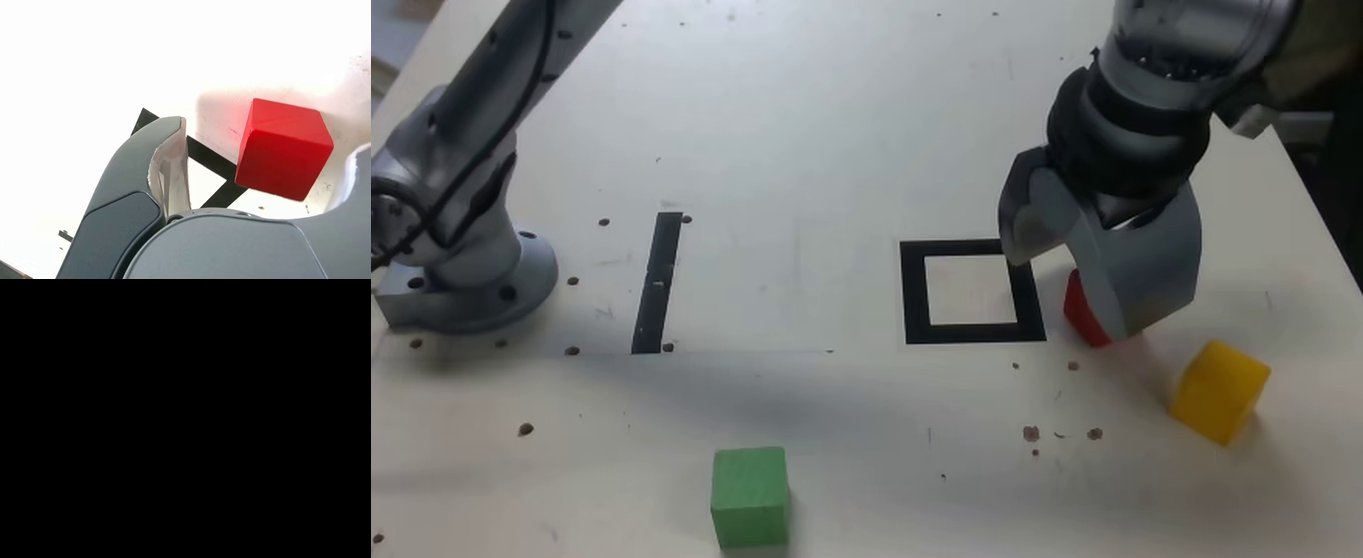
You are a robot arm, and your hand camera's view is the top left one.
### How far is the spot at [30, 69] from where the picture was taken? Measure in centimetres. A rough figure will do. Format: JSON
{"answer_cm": 19}

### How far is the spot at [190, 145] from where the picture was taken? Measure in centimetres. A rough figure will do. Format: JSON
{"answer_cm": 18}

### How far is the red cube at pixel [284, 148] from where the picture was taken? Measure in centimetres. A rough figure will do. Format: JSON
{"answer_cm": 11}

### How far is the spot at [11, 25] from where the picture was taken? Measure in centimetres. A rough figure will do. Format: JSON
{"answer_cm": 17}

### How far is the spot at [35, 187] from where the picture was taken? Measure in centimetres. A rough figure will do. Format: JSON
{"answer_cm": 29}

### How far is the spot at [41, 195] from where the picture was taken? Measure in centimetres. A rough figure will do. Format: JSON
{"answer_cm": 29}

